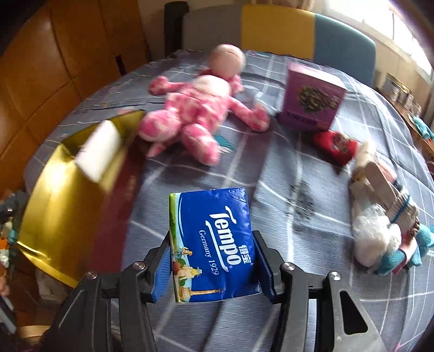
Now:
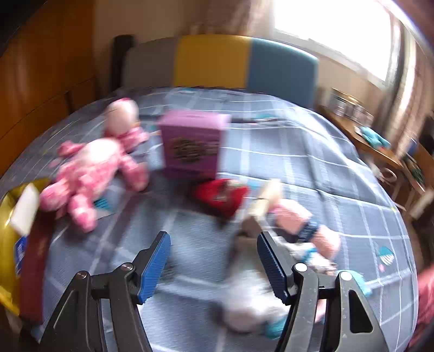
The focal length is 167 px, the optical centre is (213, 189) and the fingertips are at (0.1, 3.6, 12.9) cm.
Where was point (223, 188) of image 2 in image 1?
[339, 139]
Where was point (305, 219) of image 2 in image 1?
[394, 177]
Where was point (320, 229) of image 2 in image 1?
[403, 188]
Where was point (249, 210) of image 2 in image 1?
[362, 160]
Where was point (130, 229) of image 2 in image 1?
[267, 164]
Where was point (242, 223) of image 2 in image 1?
[356, 171]
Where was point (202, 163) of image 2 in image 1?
[321, 114]
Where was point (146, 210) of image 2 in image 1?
[276, 148]
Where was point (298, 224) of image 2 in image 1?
[391, 179]
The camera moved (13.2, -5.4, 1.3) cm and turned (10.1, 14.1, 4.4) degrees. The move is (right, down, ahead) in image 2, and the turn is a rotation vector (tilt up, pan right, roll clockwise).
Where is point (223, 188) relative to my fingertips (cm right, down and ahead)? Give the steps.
In image 1: (339, 139)
Lens distortion: too large to triangulate
Depth by eye ≈ 26.9 cm
Right of the camera ≈ 1.7 cm
Down from the camera ≈ 0.0 cm
From the fingertips = (right, down, depth) − fingertips = (1.7, 0.0, 26.9) − (0.1, 3.6, 12.9) = (1.6, -3.6, 14.0) cm
Would the fingertips close on that exact spot? no
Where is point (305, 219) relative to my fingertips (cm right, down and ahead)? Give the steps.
In image 1: (394, 177)
Lens distortion: too large to triangulate
Depth by eye ≈ 22.0 cm
Right of the camera ≈ 13.8 cm
Down from the camera ≈ 4.5 cm
From the fingertips = (right, down, depth) − fingertips = (13.8, 4.5, 22.0) − (0.1, 3.6, 12.9) = (13.7, 0.9, 9.1) cm
Would the fingertips close on that exact spot? no
